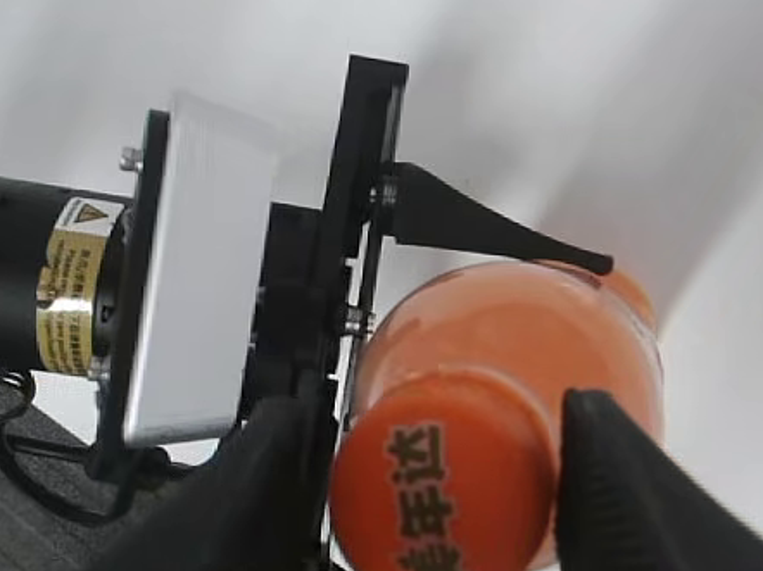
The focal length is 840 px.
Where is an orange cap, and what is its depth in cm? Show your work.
Position in the image: (444, 478)
Edge pixels: (330, 492), (554, 492)
Apparent size = 554 − 330 = 224 px
Real size ≈ 2.9 cm
Depth = focal length × real size / apparent size = 840 × 2.9 / 224 = 10.9 cm
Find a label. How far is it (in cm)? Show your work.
Position in the image: (87, 219)
Edge pixels: (54, 371), (90, 199)
Apparent size = √((90 − 54)² + (371 − 199)²) = 176 px
Real size ≈ 5.0 cm
Depth = focal length × real size / apparent size = 840 × 5.0 / 176 = 23.9 cm
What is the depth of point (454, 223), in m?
0.252
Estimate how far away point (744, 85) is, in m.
0.317
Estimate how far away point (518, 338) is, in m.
0.143
